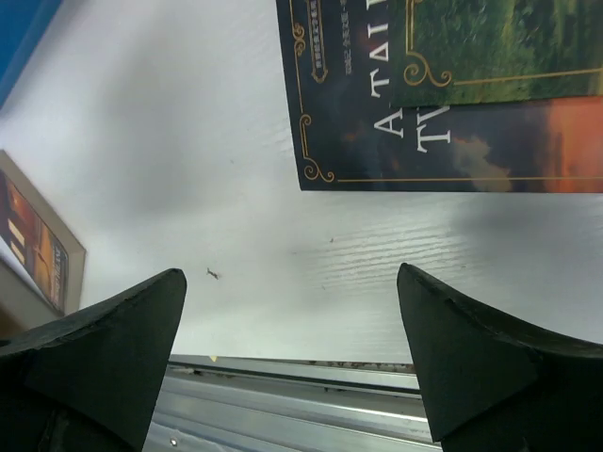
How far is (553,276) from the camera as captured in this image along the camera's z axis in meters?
0.154

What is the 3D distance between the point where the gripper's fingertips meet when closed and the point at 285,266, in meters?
0.091

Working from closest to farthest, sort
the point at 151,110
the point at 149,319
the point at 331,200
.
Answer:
the point at 149,319
the point at 331,200
the point at 151,110

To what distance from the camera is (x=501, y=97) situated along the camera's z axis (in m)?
0.126

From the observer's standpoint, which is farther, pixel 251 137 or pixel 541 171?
pixel 251 137

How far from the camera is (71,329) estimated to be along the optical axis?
8.6 centimetres

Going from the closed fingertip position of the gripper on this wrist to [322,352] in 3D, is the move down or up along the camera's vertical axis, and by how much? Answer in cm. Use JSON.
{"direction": "down", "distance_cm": 6.1}

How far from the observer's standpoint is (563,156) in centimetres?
12.6

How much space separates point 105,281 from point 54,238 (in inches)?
2.97

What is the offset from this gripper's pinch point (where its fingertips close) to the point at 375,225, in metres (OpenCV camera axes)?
(0.043, -0.021, 0.047)

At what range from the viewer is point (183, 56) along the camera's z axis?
0.801 feet

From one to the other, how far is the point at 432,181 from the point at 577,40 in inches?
2.53

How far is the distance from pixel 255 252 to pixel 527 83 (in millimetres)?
180

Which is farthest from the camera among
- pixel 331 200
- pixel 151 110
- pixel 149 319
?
pixel 151 110

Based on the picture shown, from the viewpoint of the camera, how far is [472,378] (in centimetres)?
8.4

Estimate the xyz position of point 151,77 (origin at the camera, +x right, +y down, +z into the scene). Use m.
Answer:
(-0.110, -0.109, 0.268)

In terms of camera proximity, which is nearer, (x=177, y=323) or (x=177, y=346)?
(x=177, y=323)

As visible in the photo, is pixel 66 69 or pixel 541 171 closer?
pixel 541 171

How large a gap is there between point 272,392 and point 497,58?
256mm

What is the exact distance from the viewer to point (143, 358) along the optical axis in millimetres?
112

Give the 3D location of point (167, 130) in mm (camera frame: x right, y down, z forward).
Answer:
(-100, -72, 272)

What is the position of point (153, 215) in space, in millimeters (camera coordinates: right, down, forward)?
(-125, -11, 310)

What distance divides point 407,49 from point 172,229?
0.743 ft

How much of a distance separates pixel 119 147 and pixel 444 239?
0.272 metres

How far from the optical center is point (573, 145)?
12.4cm

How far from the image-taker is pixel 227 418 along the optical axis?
0.324 meters

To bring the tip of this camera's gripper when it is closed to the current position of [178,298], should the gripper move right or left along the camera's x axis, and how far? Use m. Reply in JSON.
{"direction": "left", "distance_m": 0.043}
